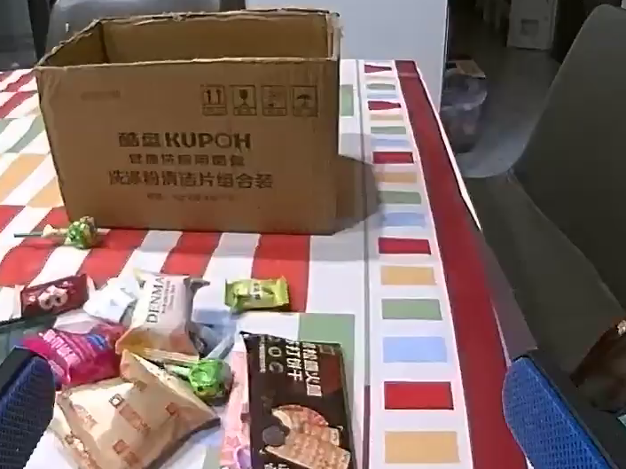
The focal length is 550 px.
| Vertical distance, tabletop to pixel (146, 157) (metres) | 0.071 |
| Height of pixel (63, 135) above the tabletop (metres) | 0.091 |
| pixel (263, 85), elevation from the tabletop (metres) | 0.129 |
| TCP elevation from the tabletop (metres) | 0.156 |
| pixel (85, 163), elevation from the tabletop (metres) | 0.066 |
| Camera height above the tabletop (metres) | 0.253 |
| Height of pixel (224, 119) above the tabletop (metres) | 0.104 |
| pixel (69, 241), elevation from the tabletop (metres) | 0.000 |
